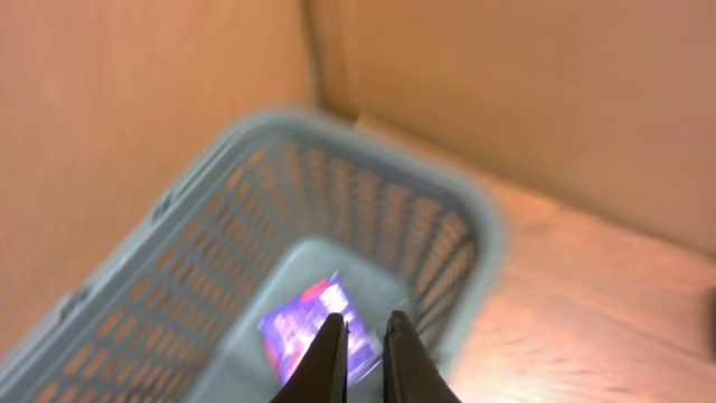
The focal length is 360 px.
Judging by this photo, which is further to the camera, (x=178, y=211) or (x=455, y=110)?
(x=455, y=110)

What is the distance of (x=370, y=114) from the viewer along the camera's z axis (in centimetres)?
73.8

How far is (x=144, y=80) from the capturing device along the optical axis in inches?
16.78

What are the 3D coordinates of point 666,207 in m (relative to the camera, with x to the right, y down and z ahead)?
(0.472, 0.008, 0.553)

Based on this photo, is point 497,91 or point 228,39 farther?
point 497,91

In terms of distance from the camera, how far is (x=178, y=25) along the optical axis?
43.5 cm

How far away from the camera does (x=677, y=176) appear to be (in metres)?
0.505

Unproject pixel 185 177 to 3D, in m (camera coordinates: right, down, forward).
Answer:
(-0.174, -0.025, 0.361)

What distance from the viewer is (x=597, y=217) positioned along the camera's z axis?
0.619 metres

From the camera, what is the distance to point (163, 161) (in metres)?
0.500

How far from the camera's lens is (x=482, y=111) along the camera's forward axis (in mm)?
592

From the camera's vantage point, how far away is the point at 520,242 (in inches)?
23.75

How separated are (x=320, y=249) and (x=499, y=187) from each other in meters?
0.341

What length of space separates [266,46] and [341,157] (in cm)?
30.8

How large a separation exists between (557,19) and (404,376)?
497 millimetres

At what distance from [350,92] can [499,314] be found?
48.1cm

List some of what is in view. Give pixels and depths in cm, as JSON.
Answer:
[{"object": "purple packet", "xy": [302, 327], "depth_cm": 46.7}, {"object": "cardboard wall", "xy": [502, 102], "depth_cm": 55.9}, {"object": "grey basket", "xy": [213, 258], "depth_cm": 42.2}]

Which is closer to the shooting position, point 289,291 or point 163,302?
point 163,302
